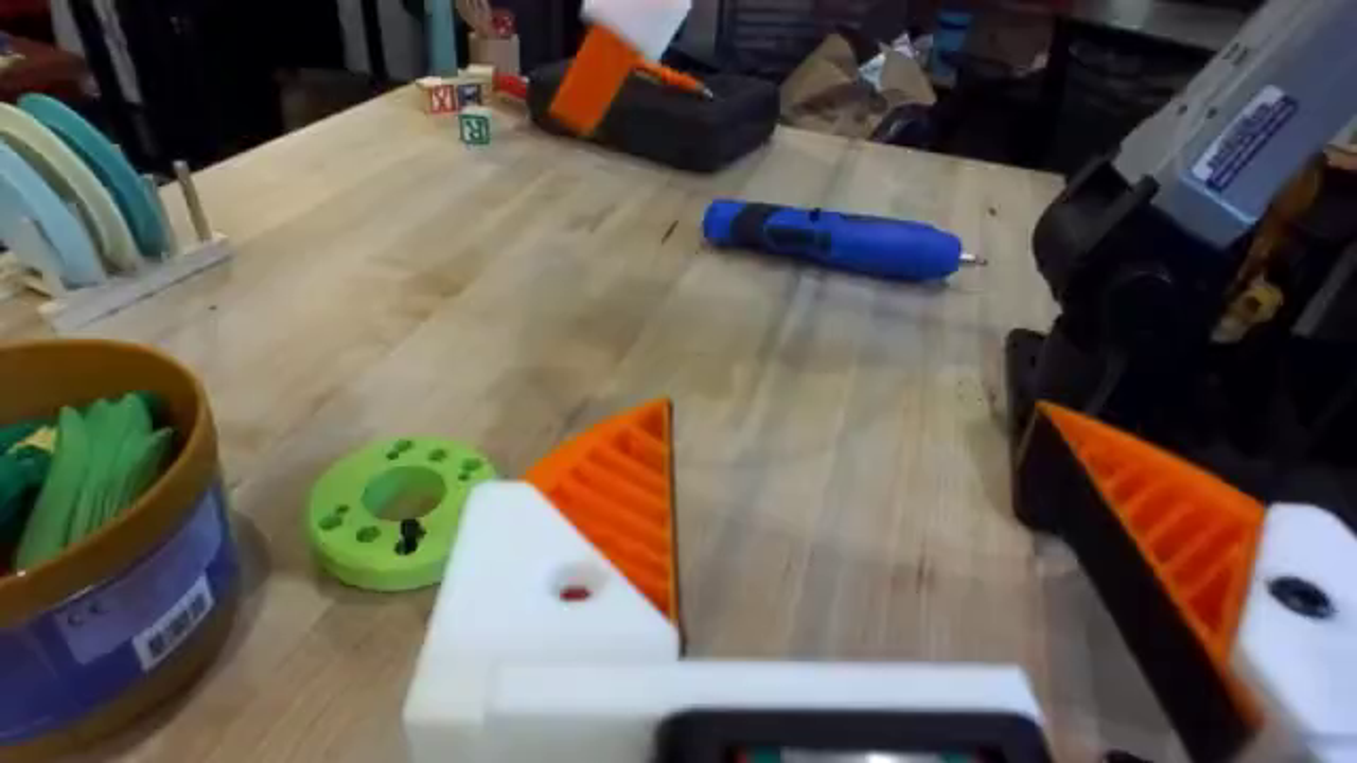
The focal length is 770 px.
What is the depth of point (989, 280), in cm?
63.8
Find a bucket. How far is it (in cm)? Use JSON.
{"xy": [119, 611], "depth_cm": 24.7}
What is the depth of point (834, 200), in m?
0.75
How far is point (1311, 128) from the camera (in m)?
0.32
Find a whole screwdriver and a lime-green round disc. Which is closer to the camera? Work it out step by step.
Whole screwdriver: at (883, 246), depth ≈ 59.7 cm
Lime-green round disc: at (408, 477), depth ≈ 38.3 cm
Compare the depths: 38.3 < 59.7
Answer: lime-green round disc
